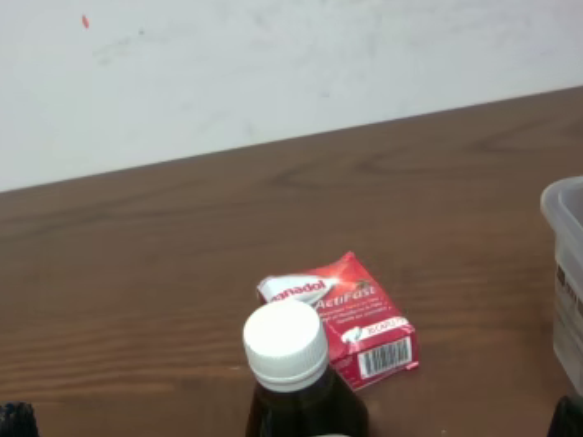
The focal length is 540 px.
Toward the red packet, the dark bottle must move in the image in this vertical direction: up.
Compared with the jaws, the dark bottle is further to the right in the image.
Compared with the jaws, the red packet is further to the right in the image.
